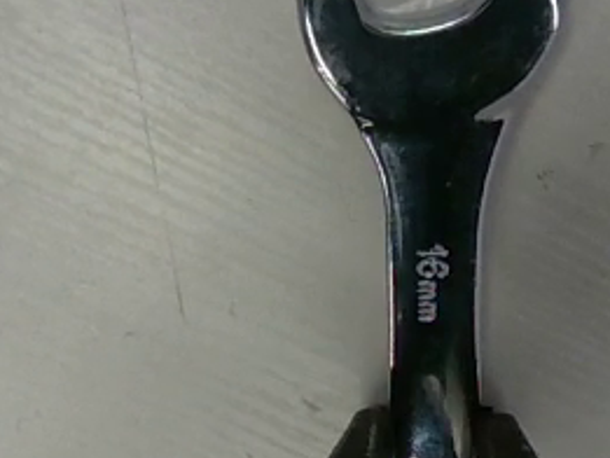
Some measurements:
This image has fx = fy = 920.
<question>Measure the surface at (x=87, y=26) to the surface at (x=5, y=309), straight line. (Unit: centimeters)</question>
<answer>4.7 centimeters</answer>
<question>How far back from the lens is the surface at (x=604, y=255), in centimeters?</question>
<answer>12.8 centimeters</answer>
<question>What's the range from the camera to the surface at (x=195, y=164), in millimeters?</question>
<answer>132 millimeters</answer>
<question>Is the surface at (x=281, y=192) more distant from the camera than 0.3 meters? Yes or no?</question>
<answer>no</answer>
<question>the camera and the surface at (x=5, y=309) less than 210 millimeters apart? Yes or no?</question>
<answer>yes</answer>
